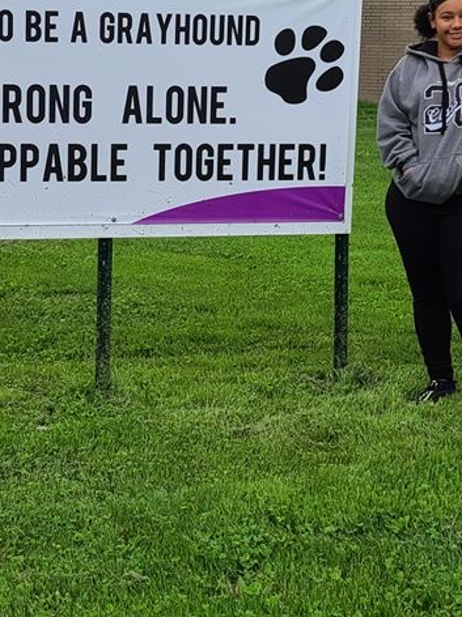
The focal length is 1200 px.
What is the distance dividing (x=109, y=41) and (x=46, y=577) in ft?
7.98

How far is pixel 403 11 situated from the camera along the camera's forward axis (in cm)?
2222

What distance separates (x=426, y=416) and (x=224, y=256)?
11.4 feet

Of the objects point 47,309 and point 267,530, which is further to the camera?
point 47,309

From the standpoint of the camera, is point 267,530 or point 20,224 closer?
point 267,530

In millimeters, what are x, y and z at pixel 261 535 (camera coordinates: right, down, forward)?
(92, 698, 3775)

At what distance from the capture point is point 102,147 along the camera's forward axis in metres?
5.10

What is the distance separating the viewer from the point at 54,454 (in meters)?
4.46

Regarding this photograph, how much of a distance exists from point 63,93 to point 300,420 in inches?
66.1

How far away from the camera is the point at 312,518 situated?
389 centimetres

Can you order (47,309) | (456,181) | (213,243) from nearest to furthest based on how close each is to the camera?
(456,181) < (47,309) < (213,243)

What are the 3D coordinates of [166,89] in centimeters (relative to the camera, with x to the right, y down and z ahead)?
(-27, -94, 510)

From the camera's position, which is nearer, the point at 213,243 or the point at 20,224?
the point at 20,224

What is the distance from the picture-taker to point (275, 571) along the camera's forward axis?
11.6ft

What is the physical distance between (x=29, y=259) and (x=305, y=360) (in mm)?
2719

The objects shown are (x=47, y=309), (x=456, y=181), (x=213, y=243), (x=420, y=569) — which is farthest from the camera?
(x=213, y=243)

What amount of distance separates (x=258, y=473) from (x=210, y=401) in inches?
35.0

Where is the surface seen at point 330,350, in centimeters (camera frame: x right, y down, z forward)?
(49, 21, 603)

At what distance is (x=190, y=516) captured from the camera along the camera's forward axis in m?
3.91

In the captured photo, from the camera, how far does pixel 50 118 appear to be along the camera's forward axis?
502cm

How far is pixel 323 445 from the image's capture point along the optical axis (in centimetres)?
465

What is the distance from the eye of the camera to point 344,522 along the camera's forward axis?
3.87 meters

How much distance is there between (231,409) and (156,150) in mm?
1155
